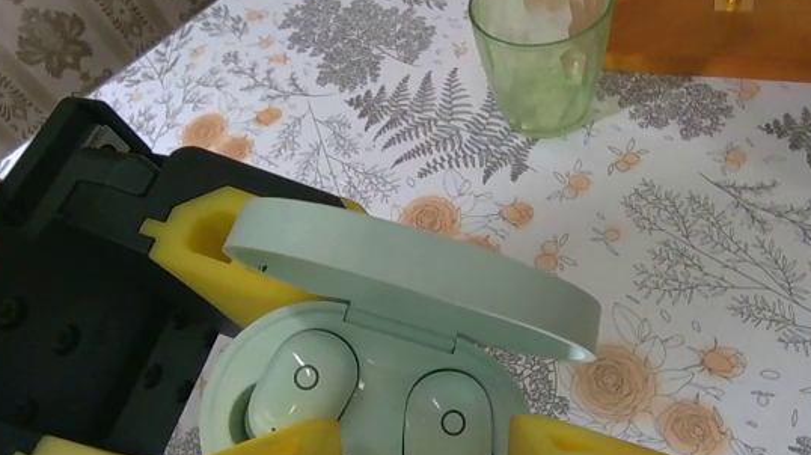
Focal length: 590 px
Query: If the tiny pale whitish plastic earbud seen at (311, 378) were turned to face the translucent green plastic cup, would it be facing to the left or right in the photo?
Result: right
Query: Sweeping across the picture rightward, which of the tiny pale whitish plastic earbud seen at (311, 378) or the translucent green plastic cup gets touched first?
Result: the tiny pale whitish plastic earbud
